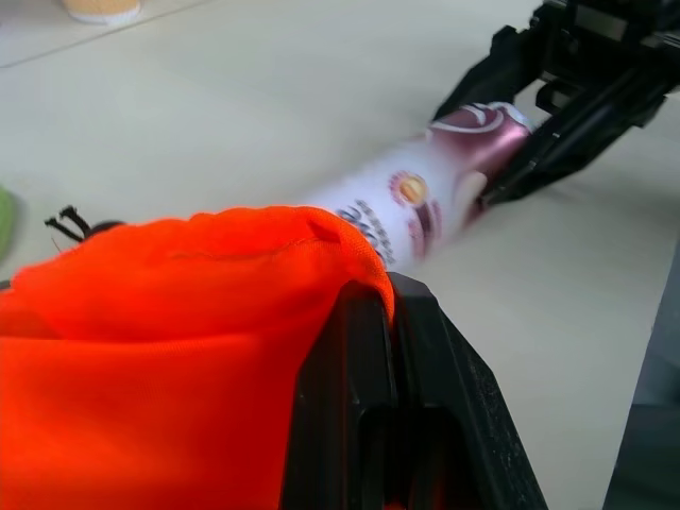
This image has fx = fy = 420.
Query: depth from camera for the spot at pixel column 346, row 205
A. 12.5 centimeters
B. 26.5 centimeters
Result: A. 12.5 centimeters
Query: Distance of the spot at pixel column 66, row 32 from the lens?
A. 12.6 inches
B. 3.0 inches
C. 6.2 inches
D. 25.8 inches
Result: A. 12.6 inches
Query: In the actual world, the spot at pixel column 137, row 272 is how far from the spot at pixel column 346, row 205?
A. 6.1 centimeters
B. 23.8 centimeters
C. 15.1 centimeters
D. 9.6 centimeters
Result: A. 6.1 centimeters
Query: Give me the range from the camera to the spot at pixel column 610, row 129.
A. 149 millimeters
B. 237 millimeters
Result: A. 149 millimeters
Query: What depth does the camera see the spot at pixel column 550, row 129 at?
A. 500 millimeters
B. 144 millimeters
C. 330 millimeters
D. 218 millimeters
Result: B. 144 millimeters
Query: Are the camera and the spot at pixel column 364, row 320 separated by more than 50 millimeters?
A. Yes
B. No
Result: A. Yes
